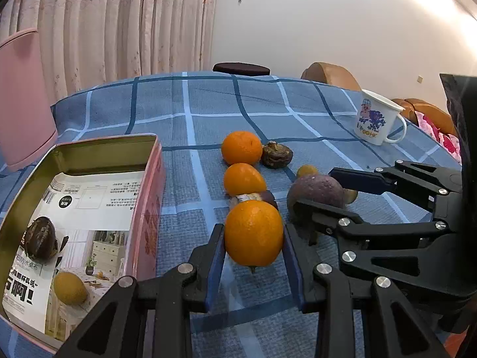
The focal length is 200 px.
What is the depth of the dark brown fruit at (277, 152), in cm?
24.8
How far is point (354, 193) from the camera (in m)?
0.188
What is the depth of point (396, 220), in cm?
19.1
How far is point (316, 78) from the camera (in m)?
1.438
